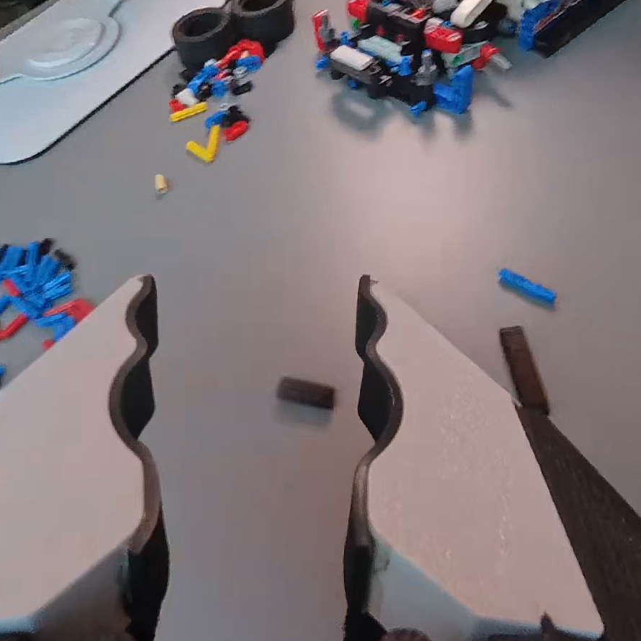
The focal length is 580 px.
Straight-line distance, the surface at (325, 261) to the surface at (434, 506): 20.9 cm.
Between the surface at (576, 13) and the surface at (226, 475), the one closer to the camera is the surface at (226, 475).
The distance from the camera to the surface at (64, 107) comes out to 39.1 cm.
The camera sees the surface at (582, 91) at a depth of 32.3 cm.
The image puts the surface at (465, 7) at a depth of 32.1 cm.
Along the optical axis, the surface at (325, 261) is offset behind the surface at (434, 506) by 20.2 cm.
